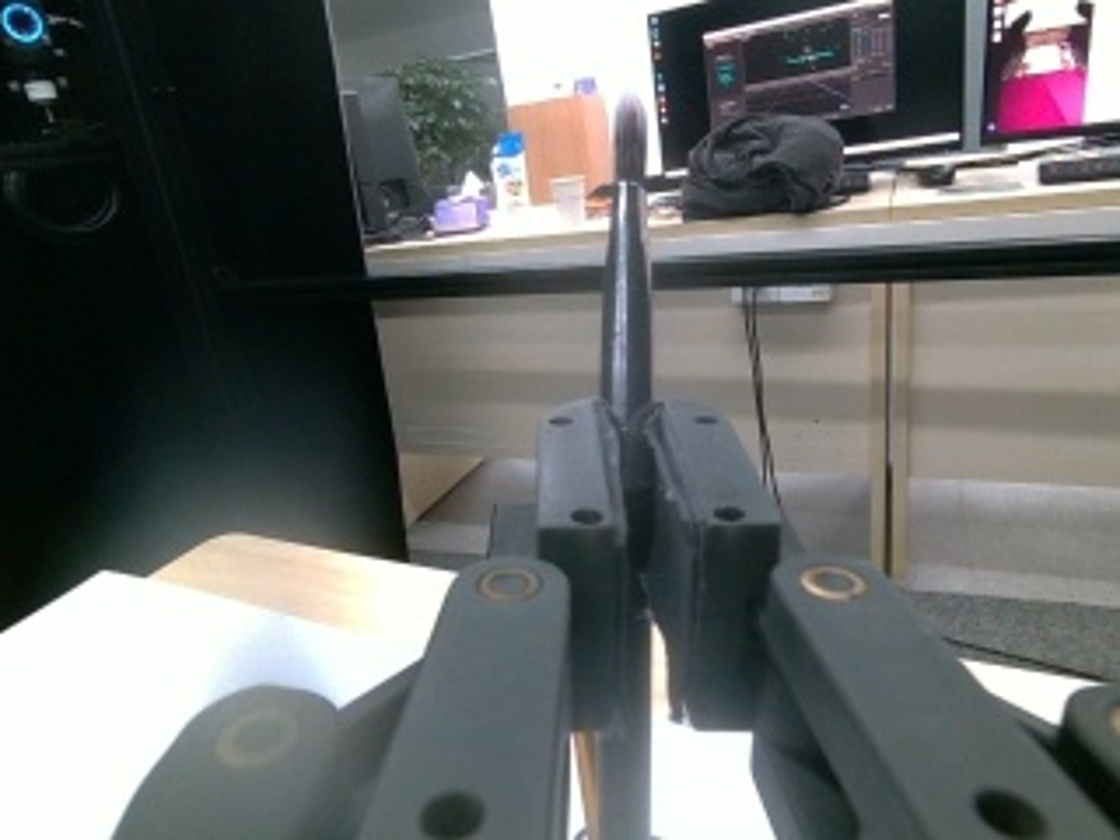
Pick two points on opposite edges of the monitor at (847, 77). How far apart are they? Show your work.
Physical size ≈ 59.1 cm
Edge pixels: (655, 88), (959, 71)
Apparent size = √((959 − 655)² + (88 − 71)²) = 304 px
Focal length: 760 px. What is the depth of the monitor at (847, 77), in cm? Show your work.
Depth = focal length × physical size ÷ apparent size = 760 × 59.1 ÷ 304 = 147.8 cm
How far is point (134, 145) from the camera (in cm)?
124.5
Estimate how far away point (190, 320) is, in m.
1.353
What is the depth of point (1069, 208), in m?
1.122
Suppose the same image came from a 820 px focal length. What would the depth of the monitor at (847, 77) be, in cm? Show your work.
Depth = focal length × physical size ÷ apparent size = 820 × 59.1 ÷ 304 = 159.4 cm
